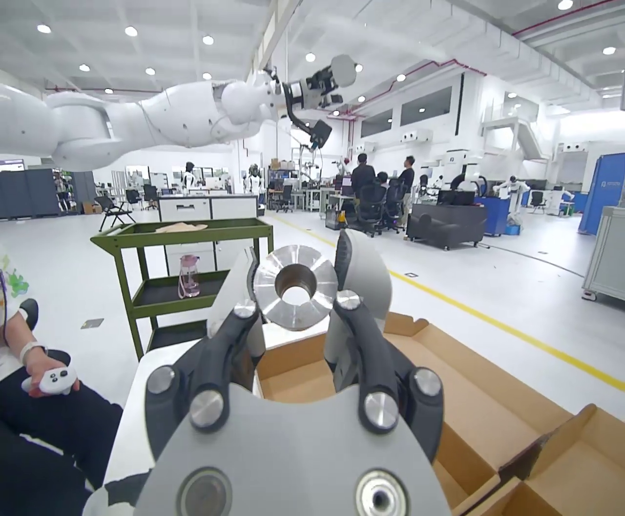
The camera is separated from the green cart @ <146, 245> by 94 centimeters.
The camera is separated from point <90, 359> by 131 centimeters.
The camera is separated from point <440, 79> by 493 centimeters.
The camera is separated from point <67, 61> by 439 centimeters.
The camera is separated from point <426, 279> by 234 centimeters.
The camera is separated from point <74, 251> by 316 centimeters.
